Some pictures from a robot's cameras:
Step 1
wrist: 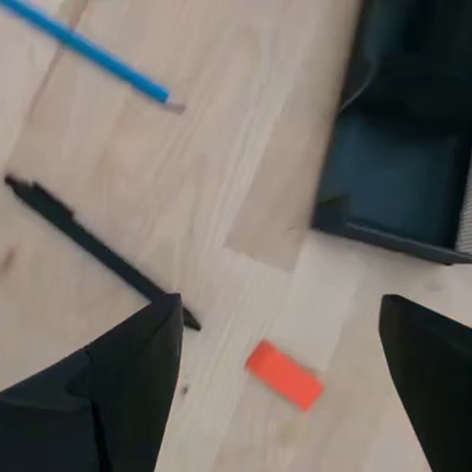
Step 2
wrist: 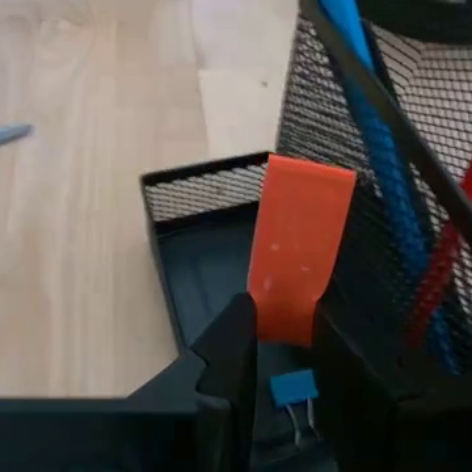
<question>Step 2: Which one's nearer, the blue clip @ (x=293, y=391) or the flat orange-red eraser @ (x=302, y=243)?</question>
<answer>flat orange-red eraser</answer>
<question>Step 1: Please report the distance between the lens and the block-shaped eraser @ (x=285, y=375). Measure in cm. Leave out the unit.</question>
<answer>26.9</answer>
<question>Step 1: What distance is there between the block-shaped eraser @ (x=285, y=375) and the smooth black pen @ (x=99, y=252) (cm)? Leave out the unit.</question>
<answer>13.9</answer>
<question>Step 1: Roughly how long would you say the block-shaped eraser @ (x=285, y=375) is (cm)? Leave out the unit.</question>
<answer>5.1</answer>
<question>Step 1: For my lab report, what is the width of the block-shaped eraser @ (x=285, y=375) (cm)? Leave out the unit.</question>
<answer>2.1</answer>
